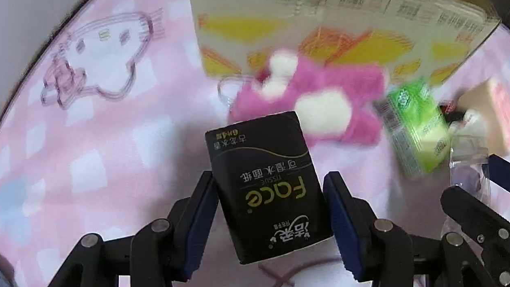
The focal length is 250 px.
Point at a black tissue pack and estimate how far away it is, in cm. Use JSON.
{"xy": [266, 185], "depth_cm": 10.4}
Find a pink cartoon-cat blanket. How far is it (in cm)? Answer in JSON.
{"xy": [91, 157], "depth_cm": 16.7}
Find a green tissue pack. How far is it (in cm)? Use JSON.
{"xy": [417, 124], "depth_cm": 17.7}
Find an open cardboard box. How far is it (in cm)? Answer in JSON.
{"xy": [316, 10], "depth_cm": 14.4}
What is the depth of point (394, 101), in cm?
18.3
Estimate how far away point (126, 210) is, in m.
0.15
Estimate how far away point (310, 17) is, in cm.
15.0
